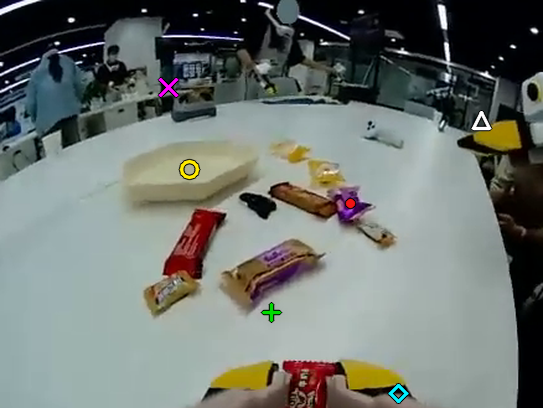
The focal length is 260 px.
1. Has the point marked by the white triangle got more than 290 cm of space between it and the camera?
Yep.
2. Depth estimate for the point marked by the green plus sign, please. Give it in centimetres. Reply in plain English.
Maybe 17.8 cm.
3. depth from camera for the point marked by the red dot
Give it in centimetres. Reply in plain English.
I'd estimate 28.8 cm.
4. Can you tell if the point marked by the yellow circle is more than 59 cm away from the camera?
Nope.
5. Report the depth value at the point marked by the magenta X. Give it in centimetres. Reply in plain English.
Maybe 353.1 cm.
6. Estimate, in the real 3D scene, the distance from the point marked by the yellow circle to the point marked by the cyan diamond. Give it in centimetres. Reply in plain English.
It's about 41.5 cm.
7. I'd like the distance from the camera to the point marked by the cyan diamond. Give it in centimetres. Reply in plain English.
5.9 cm, roughly.
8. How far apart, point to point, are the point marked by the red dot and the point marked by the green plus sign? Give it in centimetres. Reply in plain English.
approx 16.2 cm
